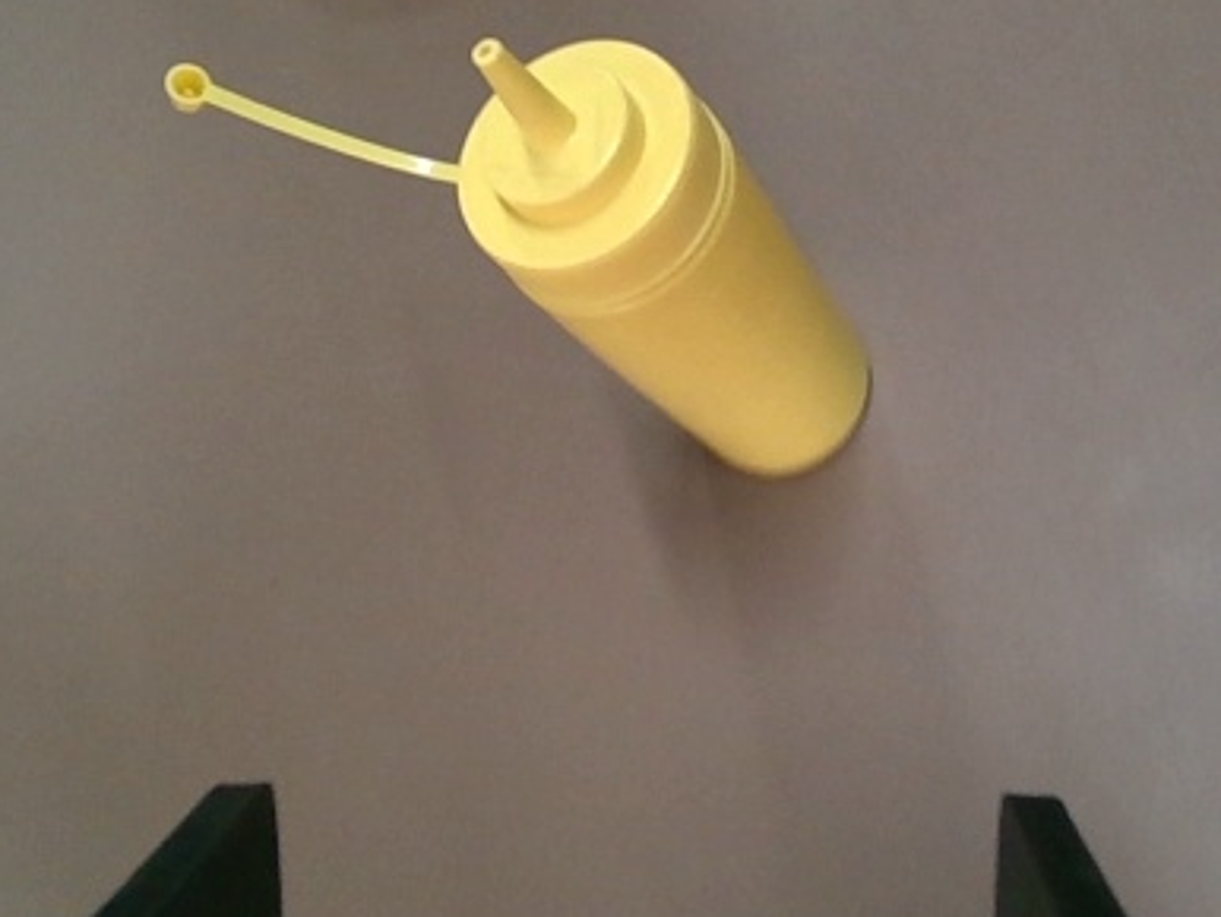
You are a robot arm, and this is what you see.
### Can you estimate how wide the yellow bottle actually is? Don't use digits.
six centimetres

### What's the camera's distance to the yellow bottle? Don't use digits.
twenty-seven centimetres

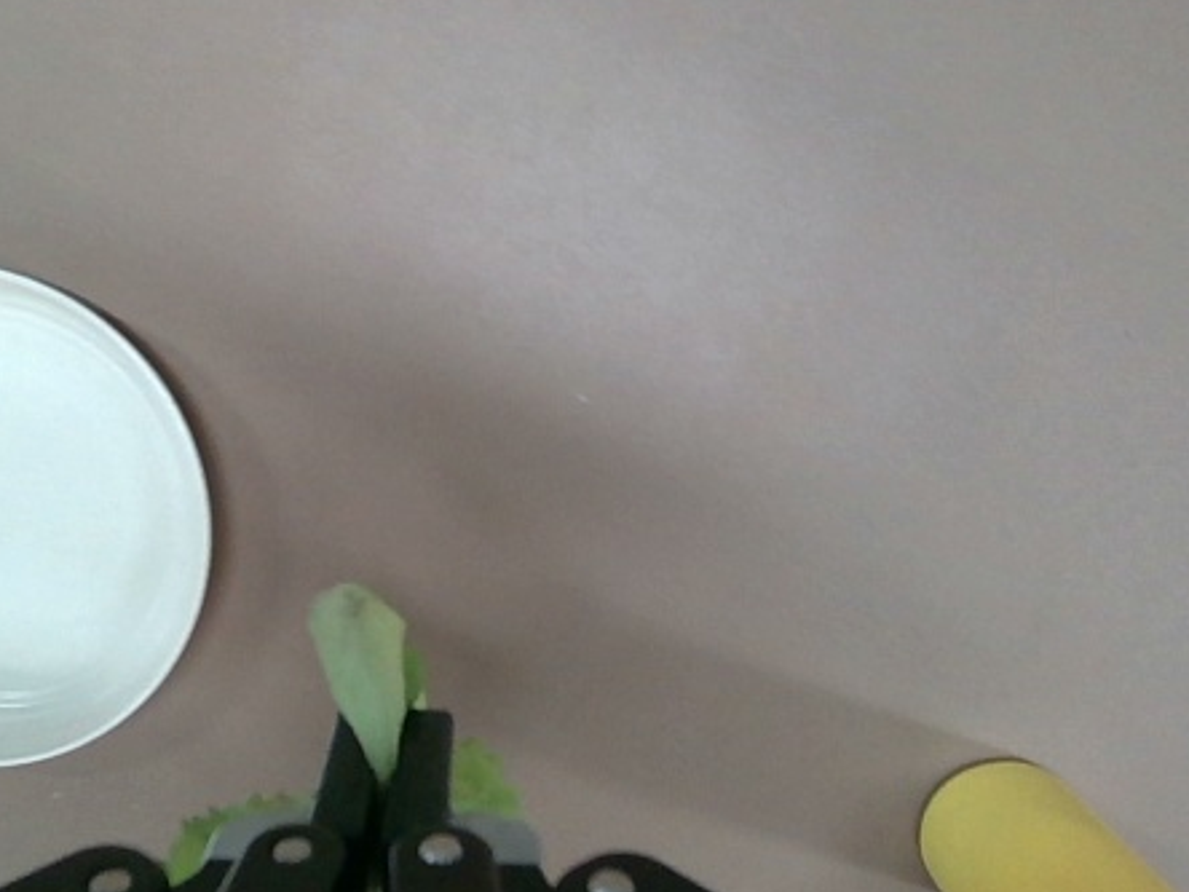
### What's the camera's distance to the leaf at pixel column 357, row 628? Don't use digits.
seventeen centimetres

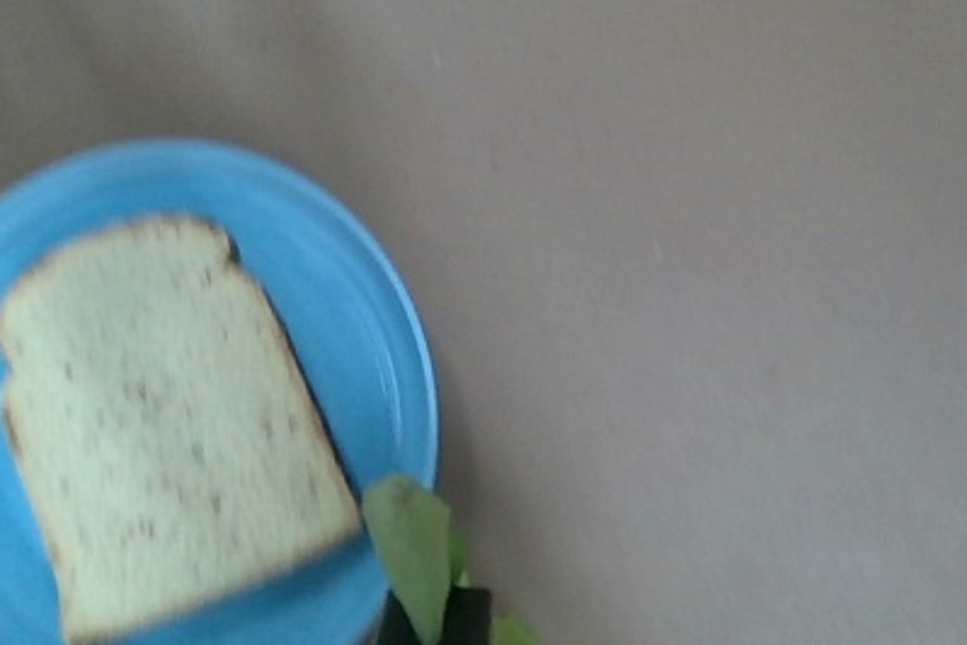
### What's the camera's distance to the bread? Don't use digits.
thirty-one centimetres

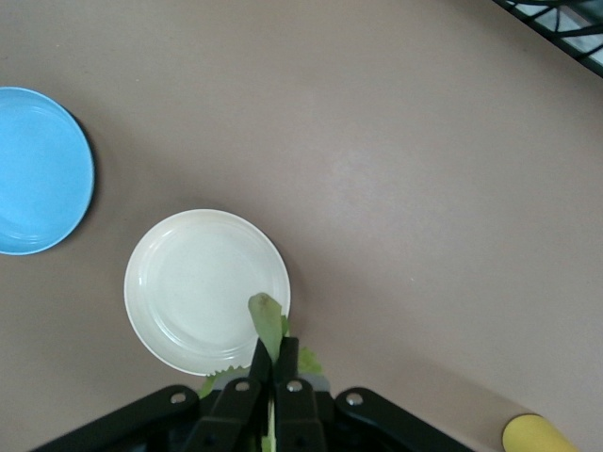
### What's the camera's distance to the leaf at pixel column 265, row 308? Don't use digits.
seventeen centimetres

